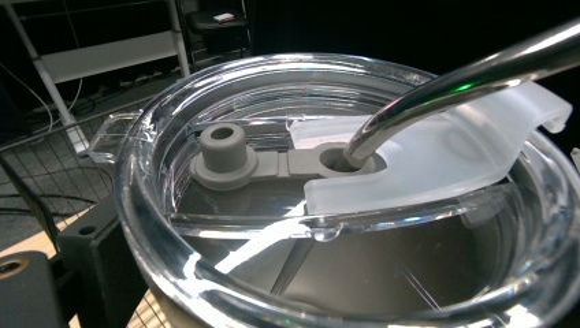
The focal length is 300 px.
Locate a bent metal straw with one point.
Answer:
(443, 78)

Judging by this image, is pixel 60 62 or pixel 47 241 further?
pixel 60 62

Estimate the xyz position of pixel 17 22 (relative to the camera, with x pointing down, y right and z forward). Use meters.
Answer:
(-0.657, -1.264, 1.370)

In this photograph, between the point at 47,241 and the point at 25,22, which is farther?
the point at 25,22

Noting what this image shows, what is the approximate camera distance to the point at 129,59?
6.048 ft

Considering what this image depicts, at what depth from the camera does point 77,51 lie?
1.618 m

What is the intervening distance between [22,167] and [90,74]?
0.622 m

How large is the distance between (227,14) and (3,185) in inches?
65.91

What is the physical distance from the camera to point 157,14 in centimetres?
187.8

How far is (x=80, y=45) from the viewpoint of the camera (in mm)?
1642

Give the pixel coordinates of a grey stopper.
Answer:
[223, 146]

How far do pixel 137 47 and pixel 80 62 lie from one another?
33.8 cm

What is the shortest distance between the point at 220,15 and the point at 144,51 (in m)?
0.615

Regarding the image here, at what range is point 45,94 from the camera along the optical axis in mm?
1682

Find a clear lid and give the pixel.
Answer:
(328, 205)

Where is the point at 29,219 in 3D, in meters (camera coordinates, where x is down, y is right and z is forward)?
(0.224, -1.060, 1.197)

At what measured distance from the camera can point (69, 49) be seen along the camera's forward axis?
1.608 metres

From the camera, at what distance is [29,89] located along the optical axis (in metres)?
1.602

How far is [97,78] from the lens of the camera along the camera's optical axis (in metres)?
1.920

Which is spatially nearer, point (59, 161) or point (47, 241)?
point (47, 241)
